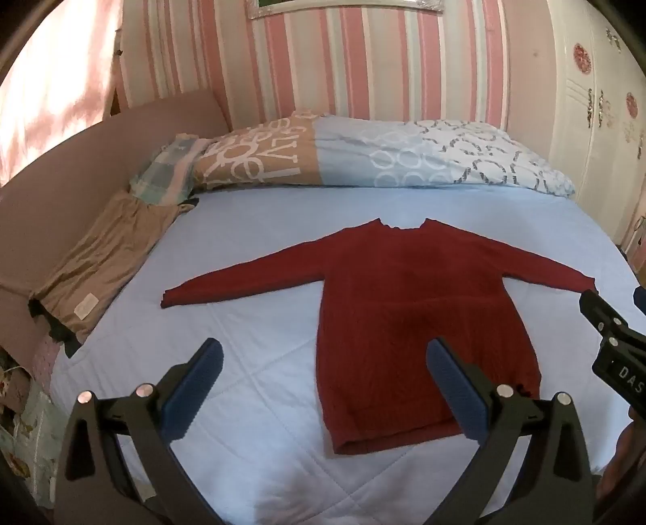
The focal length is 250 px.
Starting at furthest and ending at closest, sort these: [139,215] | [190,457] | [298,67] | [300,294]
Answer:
[298,67] → [139,215] → [300,294] → [190,457]

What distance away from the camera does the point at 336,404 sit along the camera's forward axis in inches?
12.70

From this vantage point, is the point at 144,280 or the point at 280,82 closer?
the point at 144,280

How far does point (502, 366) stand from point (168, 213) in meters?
1.136

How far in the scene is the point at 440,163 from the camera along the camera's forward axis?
80.3 centimetres

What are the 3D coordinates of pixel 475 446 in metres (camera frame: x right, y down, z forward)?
(0.225, 0.268, 0.242)

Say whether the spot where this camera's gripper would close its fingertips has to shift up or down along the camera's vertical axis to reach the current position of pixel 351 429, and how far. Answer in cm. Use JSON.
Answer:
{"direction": "down", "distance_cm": 19.3}

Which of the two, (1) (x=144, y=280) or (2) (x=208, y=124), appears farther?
(2) (x=208, y=124)

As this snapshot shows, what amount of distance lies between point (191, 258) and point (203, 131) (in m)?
1.235

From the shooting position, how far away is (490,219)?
669 millimetres

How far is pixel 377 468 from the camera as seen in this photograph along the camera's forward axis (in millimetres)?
253

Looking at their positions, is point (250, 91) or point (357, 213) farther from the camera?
point (250, 91)

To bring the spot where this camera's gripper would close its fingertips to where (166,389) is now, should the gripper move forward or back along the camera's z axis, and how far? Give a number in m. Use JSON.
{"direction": "back", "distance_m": 0.067}

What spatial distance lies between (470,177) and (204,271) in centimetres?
96.2

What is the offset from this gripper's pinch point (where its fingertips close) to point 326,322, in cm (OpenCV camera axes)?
(0.5, 6.7, 30.9)

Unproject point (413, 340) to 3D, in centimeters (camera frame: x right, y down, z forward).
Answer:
(15.2, 12.7, 38.8)

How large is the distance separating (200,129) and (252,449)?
68.91 inches

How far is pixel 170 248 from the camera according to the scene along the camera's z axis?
2.300ft

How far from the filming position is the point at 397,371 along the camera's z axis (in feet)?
1.152

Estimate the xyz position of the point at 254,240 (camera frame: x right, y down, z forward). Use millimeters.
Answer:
(-193, -71, 683)

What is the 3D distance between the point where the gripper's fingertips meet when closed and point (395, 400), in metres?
0.271

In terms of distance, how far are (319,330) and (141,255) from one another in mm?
657

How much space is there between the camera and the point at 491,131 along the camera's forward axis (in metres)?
1.120

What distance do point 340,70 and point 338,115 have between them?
0.355m

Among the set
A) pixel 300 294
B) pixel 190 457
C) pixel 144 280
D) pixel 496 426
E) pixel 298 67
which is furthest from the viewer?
pixel 298 67

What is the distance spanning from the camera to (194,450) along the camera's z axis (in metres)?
0.272

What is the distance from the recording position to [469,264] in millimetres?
502
